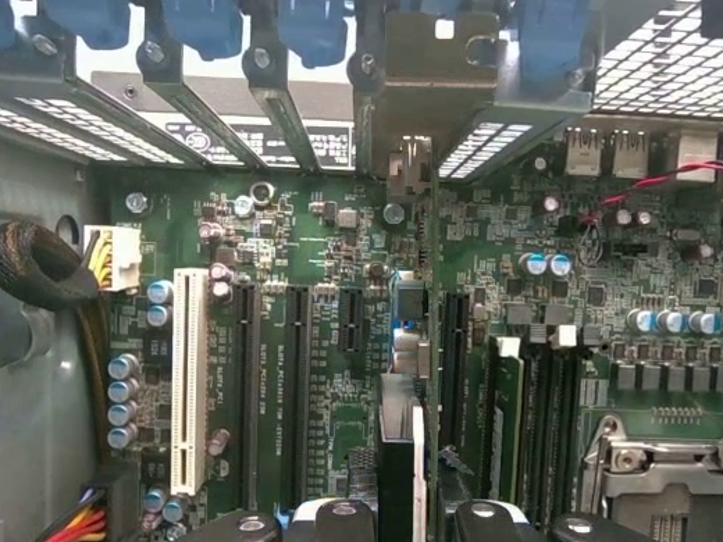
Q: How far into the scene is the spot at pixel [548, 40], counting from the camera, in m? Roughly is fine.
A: Approximately 0.10m
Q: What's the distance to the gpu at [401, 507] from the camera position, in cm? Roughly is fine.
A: Approximately 12cm
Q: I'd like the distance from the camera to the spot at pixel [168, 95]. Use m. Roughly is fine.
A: Approximately 0.12m
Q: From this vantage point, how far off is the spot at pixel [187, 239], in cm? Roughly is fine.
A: Approximately 22cm
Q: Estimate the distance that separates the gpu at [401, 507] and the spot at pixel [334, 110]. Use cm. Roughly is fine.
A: Approximately 9cm
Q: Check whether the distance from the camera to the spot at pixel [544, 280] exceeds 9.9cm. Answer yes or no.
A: Yes
